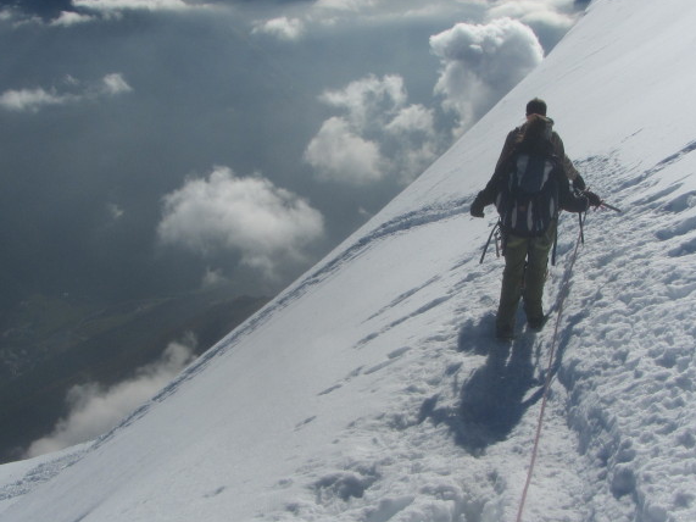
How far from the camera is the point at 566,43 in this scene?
28631 millimetres

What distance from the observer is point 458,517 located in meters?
4.68

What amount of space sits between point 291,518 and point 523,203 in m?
3.53

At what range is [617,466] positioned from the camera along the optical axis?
4.53 m

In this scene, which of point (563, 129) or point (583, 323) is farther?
point (563, 129)

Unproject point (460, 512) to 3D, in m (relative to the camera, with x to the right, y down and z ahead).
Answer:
(0.78, 1.74, 4.71)

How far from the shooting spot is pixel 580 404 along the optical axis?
5.37 metres

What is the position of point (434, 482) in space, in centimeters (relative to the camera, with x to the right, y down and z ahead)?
(63, 161, 494)

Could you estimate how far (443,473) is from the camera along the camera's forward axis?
199 inches

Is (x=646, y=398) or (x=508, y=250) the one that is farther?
(x=508, y=250)

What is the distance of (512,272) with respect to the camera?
656 centimetres

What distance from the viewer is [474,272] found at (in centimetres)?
894

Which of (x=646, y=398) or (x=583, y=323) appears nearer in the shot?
(x=646, y=398)

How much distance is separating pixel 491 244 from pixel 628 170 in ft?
7.19

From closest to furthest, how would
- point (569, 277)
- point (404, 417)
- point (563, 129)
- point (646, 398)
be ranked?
point (646, 398) < point (404, 417) < point (569, 277) < point (563, 129)

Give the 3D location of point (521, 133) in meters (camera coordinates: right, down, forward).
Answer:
(1.64, -1.21, 6.26)

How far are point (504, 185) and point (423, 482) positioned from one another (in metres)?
2.94

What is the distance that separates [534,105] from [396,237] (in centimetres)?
818

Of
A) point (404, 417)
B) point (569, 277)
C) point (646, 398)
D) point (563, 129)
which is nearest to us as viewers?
point (646, 398)

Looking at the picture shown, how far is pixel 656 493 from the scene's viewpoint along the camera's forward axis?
405 cm

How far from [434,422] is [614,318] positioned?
190cm

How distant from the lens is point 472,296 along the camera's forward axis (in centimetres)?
817

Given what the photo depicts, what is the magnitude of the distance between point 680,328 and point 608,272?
1699 millimetres
